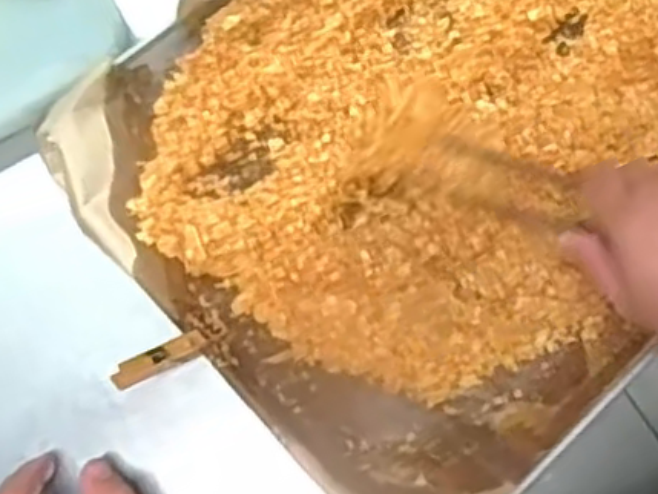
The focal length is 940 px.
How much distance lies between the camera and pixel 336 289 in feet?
1.881

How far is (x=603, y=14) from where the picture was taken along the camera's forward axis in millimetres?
608

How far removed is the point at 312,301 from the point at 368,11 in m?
0.201

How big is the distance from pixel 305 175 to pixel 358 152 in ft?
0.119

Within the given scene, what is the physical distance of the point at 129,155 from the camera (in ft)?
2.053

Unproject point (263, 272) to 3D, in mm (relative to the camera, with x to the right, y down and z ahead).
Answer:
(-36, 13, 587)

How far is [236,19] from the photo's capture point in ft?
2.087

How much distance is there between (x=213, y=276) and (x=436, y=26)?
8.60 inches

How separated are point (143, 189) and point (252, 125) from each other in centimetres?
7.8

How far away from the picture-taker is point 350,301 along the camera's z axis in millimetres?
572

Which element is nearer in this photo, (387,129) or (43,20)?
(387,129)

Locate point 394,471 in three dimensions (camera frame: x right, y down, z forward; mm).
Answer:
(40, 124, 550)

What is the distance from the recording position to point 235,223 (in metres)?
0.587

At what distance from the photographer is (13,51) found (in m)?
0.672

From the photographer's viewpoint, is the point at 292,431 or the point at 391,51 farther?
the point at 391,51

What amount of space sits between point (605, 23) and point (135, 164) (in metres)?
0.322

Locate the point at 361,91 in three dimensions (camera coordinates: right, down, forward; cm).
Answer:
(2.2, -10.1, 60.5)

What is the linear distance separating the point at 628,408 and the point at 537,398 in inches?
38.51

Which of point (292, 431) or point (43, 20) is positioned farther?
point (43, 20)

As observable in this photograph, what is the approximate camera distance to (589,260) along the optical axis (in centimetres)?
50.3

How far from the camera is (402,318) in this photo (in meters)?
0.563
